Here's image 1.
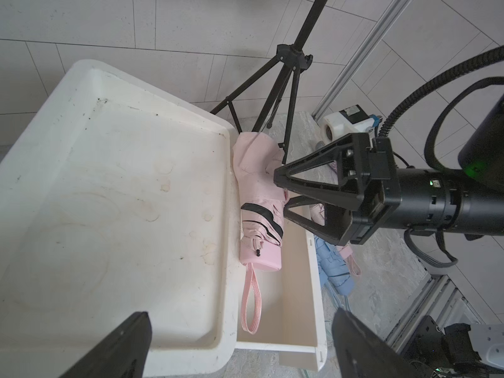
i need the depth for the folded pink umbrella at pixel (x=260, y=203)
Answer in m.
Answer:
0.24 m
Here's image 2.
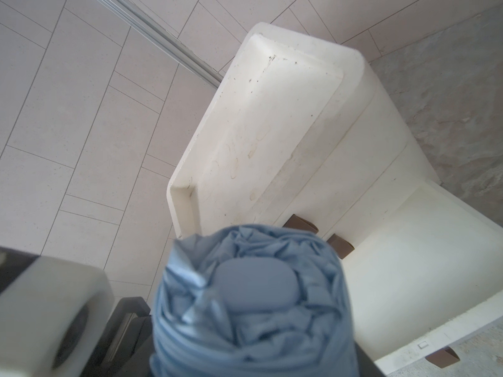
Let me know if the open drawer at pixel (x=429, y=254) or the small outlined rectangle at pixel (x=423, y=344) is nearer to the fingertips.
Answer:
the small outlined rectangle
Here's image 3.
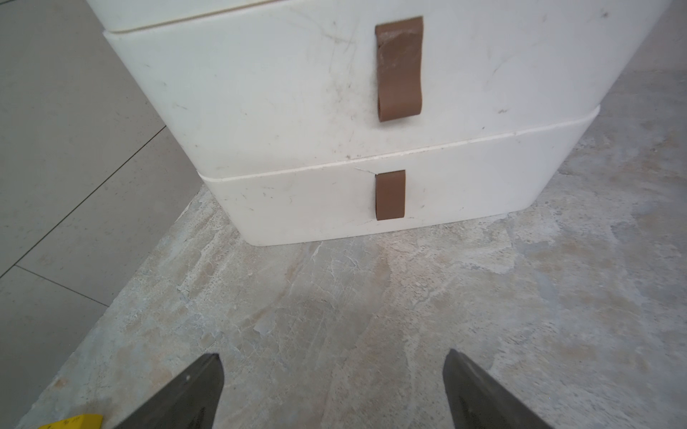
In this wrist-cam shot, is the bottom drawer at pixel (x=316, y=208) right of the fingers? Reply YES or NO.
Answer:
NO
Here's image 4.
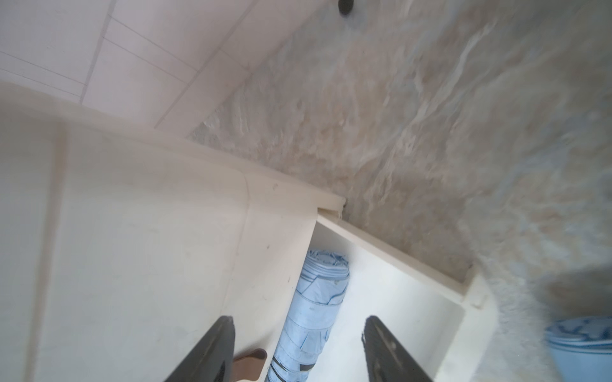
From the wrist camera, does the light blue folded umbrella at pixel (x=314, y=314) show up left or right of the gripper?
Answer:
right
